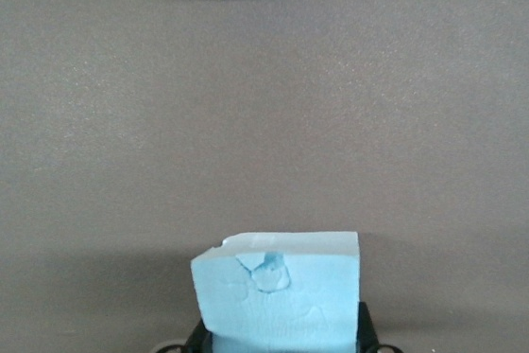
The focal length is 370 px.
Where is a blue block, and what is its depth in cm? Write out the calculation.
Location: (278, 293)
Edge pixels: (207, 326), (356, 326)
Apparent span = 356 − 207 = 149 px
Real span ≈ 5.5 cm
Distance from the camera = focal length × real span / apparent span = 370 × 5.5 / 149 = 13.7 cm
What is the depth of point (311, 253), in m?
0.128
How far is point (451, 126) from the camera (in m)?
0.194
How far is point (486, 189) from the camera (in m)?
0.196
